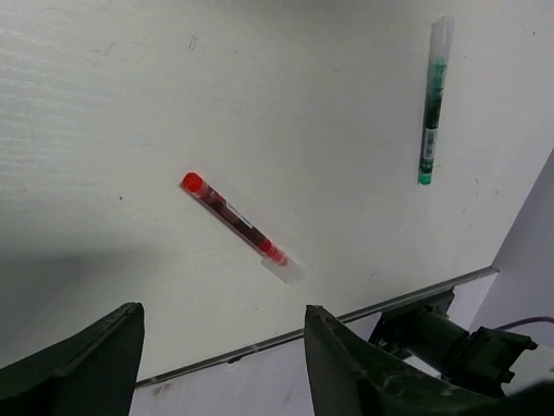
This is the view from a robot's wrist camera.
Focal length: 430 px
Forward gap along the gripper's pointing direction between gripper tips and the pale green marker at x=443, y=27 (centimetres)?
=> 24.6 centimetres.
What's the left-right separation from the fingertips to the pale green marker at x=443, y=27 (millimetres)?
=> Right 152 millimetres.
